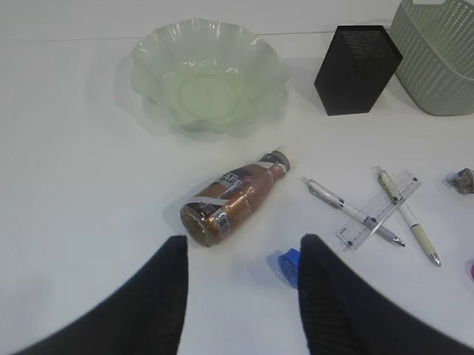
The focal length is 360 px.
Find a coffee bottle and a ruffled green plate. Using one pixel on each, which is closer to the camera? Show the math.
Coffee bottle: at (235, 197), depth ≈ 39.5 cm
Ruffled green plate: at (209, 74), depth ≈ 57.3 cm
Depths: 39.5 < 57.3
Closer to the camera: coffee bottle
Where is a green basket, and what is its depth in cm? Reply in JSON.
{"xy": [437, 55], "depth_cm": 53.6}
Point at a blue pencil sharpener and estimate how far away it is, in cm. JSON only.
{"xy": [289, 265], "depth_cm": 39.2}
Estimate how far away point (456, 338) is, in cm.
40.2
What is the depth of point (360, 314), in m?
0.074
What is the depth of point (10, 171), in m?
0.437
